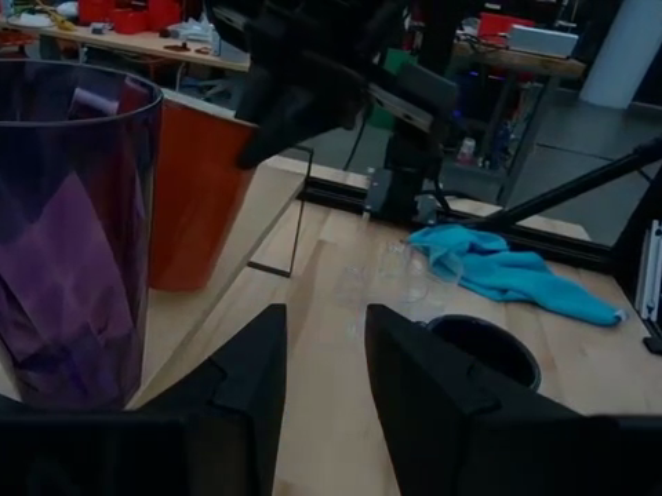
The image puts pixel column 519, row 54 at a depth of 238 centimeters.
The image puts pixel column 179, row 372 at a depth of 45 centimeters.
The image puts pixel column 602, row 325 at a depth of 66 centimeters.
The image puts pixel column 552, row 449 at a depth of 4 centimeters.
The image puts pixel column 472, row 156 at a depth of 319 centimeters.
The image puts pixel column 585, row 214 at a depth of 306 centimeters.
